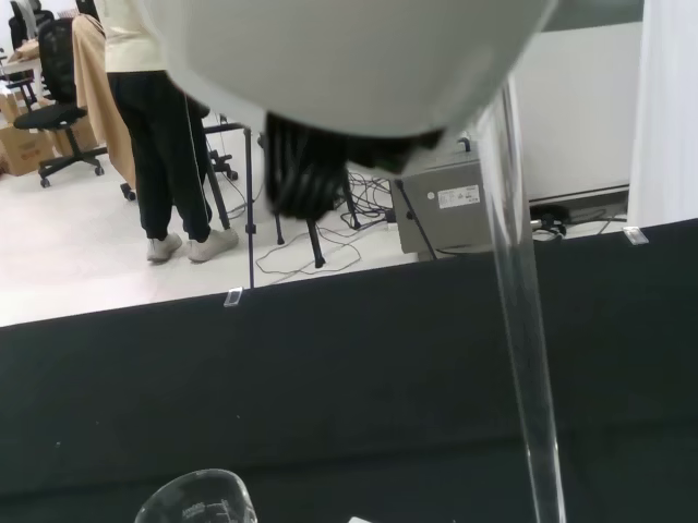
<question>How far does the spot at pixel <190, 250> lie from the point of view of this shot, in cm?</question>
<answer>299.9cm</answer>
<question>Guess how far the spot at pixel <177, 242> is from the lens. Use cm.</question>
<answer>312.8cm</answer>
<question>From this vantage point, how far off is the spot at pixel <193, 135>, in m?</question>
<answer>2.804m</answer>
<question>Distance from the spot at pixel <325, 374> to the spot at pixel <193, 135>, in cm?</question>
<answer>232.7cm</answer>
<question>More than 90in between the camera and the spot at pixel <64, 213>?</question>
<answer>Yes</answer>
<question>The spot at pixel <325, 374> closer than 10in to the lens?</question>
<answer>No</answer>
